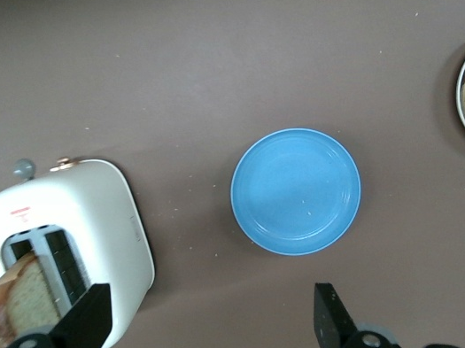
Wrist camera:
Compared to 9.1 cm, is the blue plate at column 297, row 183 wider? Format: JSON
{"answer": true}
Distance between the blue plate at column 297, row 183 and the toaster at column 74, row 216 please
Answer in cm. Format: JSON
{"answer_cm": 31.7}
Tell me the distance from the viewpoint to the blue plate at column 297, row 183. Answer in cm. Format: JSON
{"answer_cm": 53.7}
